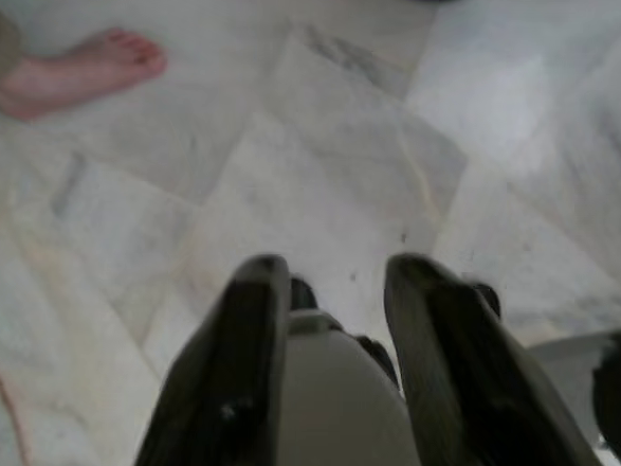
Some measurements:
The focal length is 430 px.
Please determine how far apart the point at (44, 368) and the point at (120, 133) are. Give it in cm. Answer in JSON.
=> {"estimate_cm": 36.0}
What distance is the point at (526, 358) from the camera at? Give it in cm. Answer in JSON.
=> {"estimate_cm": 6.4}
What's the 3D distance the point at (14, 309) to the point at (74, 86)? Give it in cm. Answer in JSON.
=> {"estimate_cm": 33.6}
